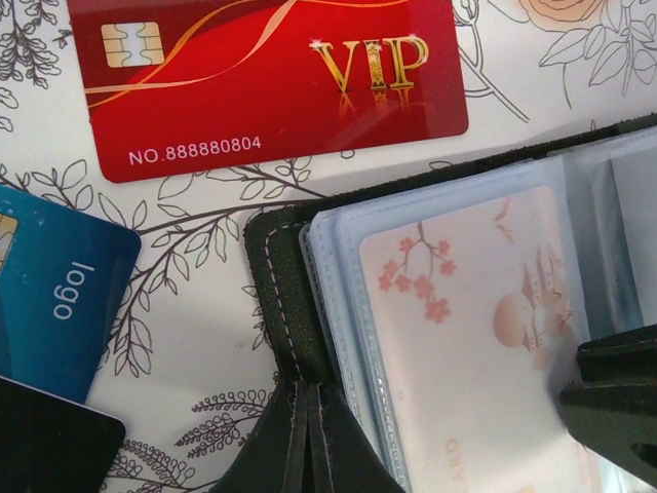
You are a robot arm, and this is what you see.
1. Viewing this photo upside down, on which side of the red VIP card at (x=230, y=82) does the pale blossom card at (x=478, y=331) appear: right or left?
left
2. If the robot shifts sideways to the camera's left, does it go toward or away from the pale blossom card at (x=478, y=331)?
away from
